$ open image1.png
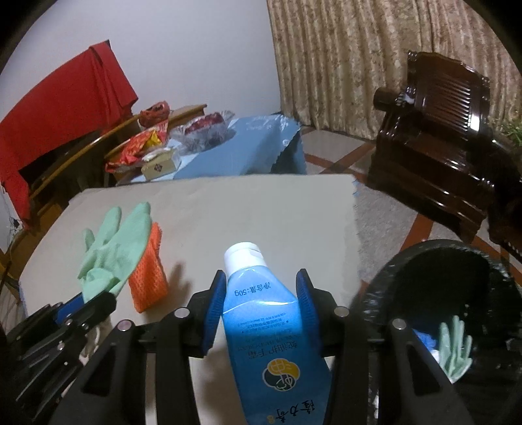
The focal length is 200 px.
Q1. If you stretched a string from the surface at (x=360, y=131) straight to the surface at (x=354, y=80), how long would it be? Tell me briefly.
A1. About 0.55 m.

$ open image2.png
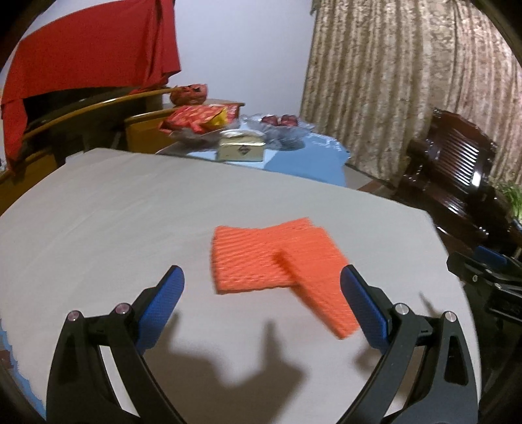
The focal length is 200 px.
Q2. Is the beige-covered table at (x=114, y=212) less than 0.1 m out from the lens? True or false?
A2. False

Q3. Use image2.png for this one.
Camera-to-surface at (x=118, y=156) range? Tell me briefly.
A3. 0.54 m from the camera.

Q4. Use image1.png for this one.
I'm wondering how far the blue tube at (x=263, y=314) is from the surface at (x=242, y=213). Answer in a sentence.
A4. That's roughly 0.29 m.

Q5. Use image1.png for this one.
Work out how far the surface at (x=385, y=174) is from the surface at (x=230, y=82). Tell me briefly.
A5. Straight line: 1.73 m.

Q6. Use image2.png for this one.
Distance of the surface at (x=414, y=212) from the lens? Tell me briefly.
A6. 0.42 m or so.

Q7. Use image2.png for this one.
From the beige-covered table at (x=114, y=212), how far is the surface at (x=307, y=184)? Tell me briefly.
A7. Approximately 0.42 m.

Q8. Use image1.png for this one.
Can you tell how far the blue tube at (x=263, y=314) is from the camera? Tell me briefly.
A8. 0.10 m.

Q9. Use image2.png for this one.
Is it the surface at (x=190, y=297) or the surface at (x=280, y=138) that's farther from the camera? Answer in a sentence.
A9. The more distant is the surface at (x=280, y=138).

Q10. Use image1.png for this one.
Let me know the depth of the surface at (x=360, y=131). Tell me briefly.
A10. Roughly 1.74 m.

